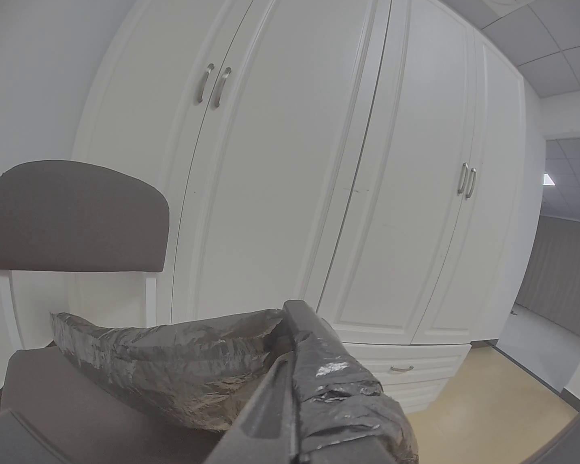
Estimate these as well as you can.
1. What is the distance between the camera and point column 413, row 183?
540 millimeters, roughly.
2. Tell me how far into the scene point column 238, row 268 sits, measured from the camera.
The depth is 519 millimeters.
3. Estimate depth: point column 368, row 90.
About 487 millimeters from the camera.
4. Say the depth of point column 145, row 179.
Point column 145, row 179 sits about 460 millimeters away.
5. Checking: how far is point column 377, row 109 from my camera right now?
498 millimeters or so.
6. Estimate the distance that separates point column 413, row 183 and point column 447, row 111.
Just about 291 millimeters.
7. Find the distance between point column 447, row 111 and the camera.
517 millimeters, roughly.
